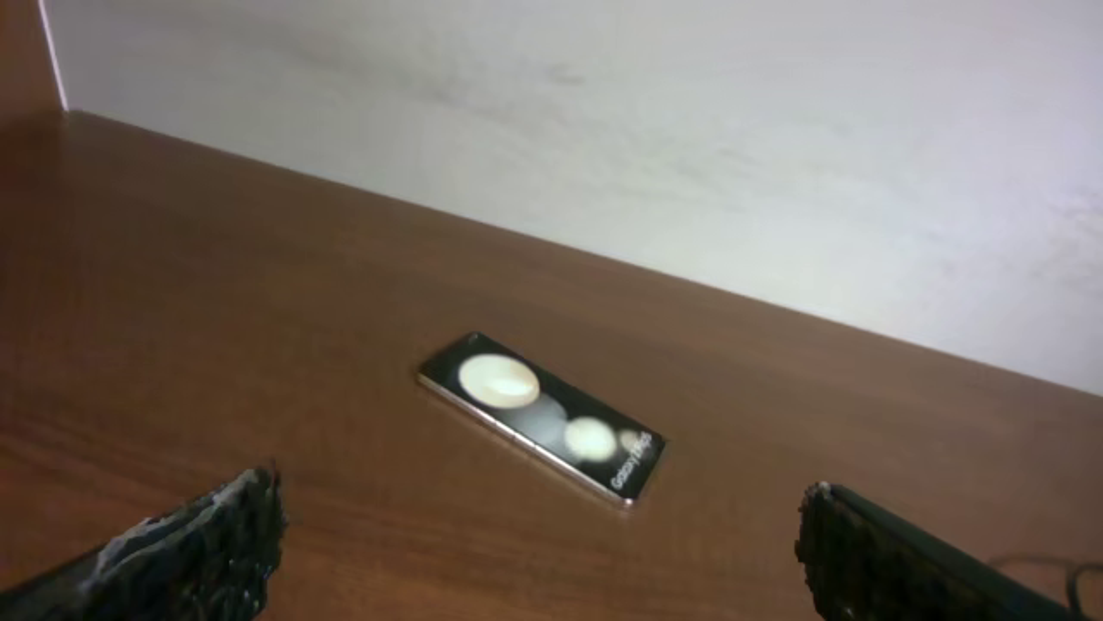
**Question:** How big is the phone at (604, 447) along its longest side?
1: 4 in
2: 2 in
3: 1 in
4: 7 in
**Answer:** 4

